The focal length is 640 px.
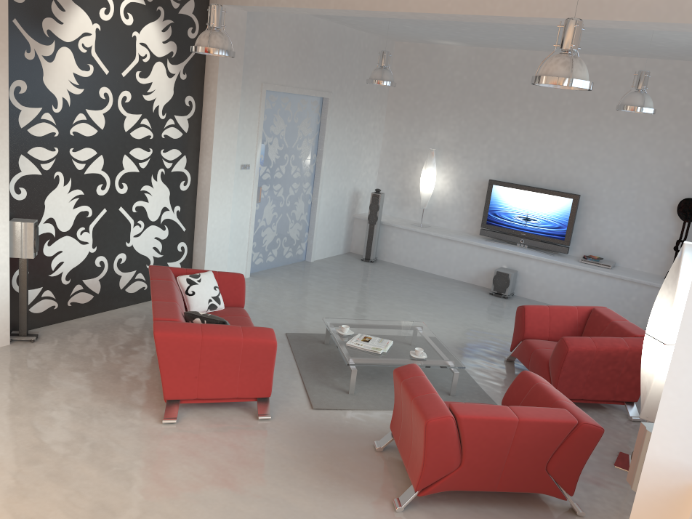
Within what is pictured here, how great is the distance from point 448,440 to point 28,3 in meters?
4.85

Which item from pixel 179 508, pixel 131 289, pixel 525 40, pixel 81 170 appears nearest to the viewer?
pixel 179 508

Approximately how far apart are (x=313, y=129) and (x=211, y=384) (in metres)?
5.36

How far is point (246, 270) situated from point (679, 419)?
6.71 m

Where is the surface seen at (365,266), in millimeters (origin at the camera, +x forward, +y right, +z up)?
(10097, 302, -108)

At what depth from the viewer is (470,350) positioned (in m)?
7.02

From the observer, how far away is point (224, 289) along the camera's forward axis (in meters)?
6.28

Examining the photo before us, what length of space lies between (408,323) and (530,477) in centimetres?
280

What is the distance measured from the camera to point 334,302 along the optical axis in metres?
8.13

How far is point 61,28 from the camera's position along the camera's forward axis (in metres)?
5.70

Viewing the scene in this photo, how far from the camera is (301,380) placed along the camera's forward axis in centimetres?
576

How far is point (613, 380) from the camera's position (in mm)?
5765

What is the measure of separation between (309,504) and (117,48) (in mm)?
4633

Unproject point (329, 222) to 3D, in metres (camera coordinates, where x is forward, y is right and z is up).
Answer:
(10.17, -0.26, 0.59)

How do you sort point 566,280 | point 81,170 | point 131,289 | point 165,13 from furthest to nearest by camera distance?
point 566,280, point 131,289, point 165,13, point 81,170

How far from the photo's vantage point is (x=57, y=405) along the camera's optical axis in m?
4.81

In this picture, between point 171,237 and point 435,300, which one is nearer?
point 171,237

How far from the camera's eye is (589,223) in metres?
9.40

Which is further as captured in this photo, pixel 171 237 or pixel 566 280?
pixel 566 280

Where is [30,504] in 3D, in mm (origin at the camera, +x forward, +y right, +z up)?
(3704, -1816, -1409)

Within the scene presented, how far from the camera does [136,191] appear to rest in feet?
22.3

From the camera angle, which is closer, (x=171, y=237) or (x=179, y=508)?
(x=179, y=508)

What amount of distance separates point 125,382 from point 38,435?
974 mm
